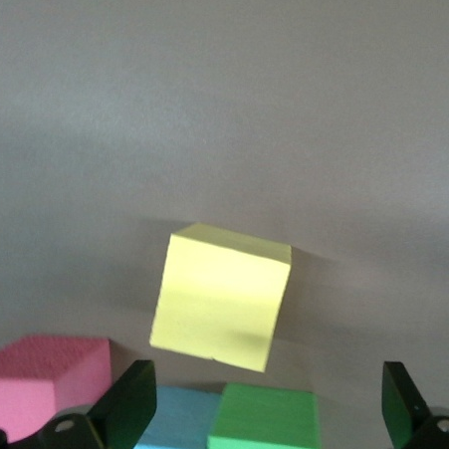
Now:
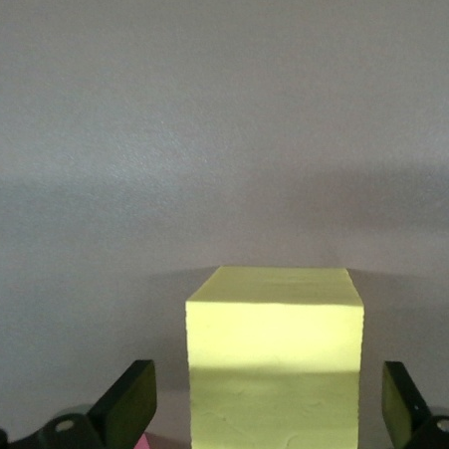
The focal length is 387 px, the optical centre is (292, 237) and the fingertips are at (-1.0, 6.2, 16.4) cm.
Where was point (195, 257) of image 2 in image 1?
[180, 211]
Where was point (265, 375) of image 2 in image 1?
[214, 298]
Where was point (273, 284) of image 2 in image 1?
[234, 241]
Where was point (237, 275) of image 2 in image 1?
[210, 230]
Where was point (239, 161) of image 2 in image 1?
[230, 148]
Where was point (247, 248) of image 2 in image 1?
[221, 214]
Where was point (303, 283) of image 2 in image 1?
[255, 245]
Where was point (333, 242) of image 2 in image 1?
[285, 224]
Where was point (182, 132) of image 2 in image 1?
[192, 116]
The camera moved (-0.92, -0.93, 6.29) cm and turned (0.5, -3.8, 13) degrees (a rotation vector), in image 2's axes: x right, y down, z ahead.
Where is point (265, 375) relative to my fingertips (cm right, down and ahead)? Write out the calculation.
Same point in image 1: (214, 298)
Lens distortion: small
Corrected for the turn = (214, 298) rotated by (-0.5, 3.8, -13) degrees = (256, 314)
Shift in y = 314 - 375 = -61 px
Pixels from centre = 314 - 237 = 77 px
Depth = (focal length × move down - pixels from centre × move ahead) / shift = (387 × (-0.93) - 77 × 6.29) / (-61) = (-359.91 - 484.33) / (-61) = -844.24 / (-61) = 13.8 cm
Right of the camera = (x - centre x) × depth / focal length = (265 - 292) × 13.8 / 387 = -1.0 cm
Down from the camera = (y - centre y) × depth / focal length = (375 - 237) × 13.8 / 387 = 4.9 cm
From the fingertips = (right, down, depth) - fingertips = (-1.0, 4.9, 13.8) - (-1.0, 6.2, 16.4) = (0.0, -1.3, -2.6) cm
Would the fingertips close on that exact spot? maybe
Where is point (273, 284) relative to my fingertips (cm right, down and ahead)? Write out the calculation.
Same point in image 1: (234, 241)
Lens distortion: small
Corrected for the turn = (234, 241) rotated by (-0.5, 3.8, -13) degrees = (263, 254)
Shift in y = 254 - 284 = -30 px
Pixels from centre = 254 - 237 = 17 px
Depth = (focal length × move down - pixels from centre × move ahead) / shift = (387 × (-0.93) - 17 × 6.29) / (-30) = (-359.91 - 106.93) / (-30) = -466.84 / (-30) = 15.6 cm
Right of the camera = (x - centre x) × depth / focal length = (273 - 292) × 15.6 / 387 = -0.8 cm
Down from the camera = (y - centre y) × depth / focal length = (284 - 237) × 15.6 / 387 = 1.9 cm
From the fingertips = (right, down, depth) - fingertips = (-0.8, 1.9, 15.6) - (-1.0, 6.2, 16.4) = (0.2, -4.3, -0.8) cm
Would the fingertips close on that exact spot? no
